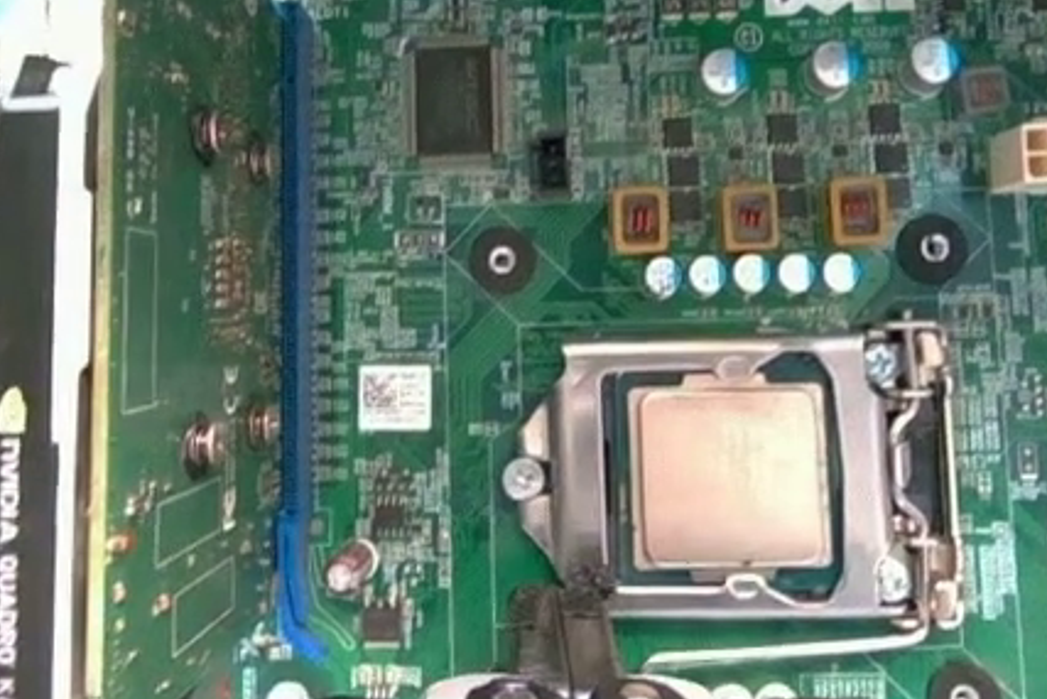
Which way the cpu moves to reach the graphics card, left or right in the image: left.
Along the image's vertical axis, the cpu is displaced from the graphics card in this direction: down.
